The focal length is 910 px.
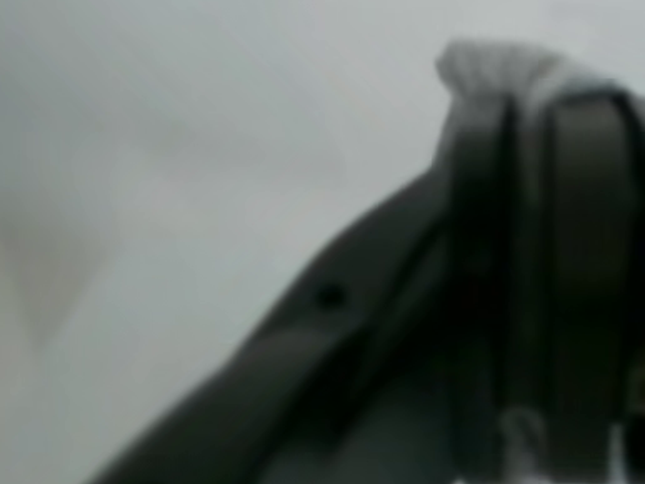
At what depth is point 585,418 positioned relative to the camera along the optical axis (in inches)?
3.71

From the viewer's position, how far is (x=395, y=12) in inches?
23.59

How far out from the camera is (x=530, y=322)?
0.095m

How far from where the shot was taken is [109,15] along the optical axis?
0.675 m

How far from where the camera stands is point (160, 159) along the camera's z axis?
75.4cm

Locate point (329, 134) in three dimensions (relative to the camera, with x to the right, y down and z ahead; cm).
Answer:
(0.8, -7.9, 68.3)

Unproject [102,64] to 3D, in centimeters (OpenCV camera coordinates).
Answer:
(-15.0, -12.9, 70.7)

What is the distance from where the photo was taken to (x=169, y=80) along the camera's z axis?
2.289 feet

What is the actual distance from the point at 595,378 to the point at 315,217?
2.132 feet

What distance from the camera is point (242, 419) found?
74 mm

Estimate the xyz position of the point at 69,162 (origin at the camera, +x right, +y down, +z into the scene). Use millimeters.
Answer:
(-190, -64, 788)

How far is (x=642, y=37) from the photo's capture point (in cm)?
54.9

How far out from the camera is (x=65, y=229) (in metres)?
0.843
